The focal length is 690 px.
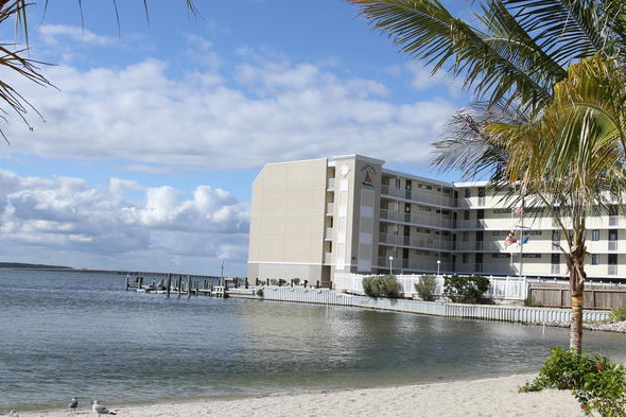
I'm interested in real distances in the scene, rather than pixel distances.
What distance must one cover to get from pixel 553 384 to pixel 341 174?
54.9 metres

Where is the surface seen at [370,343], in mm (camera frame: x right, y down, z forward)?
(2485, 5740, 28978)

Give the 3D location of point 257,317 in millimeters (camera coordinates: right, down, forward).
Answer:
(-3459, 6932, 43721)

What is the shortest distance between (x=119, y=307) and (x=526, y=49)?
169ft

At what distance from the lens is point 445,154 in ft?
45.2

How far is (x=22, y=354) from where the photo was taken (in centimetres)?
2263

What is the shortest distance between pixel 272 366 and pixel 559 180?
50.4 ft

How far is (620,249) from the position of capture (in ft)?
182

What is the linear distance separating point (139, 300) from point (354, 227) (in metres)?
22.8

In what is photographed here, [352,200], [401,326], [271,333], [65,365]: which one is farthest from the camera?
[352,200]

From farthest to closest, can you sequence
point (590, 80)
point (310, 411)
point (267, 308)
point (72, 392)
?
point (267, 308), point (72, 392), point (310, 411), point (590, 80)

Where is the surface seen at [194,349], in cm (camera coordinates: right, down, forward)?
(-430, 519, 2552)

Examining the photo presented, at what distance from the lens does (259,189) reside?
2924 inches

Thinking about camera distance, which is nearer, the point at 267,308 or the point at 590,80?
the point at 590,80

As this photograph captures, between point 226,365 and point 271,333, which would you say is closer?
point 226,365

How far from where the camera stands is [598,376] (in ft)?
28.8

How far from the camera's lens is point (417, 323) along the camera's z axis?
42.0m

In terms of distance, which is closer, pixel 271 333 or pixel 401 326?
pixel 271 333

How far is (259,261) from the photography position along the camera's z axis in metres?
74.3

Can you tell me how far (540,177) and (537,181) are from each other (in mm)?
376

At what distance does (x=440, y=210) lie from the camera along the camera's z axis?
237ft

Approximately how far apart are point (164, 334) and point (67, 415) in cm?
2089

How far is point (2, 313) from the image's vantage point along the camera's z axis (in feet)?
139
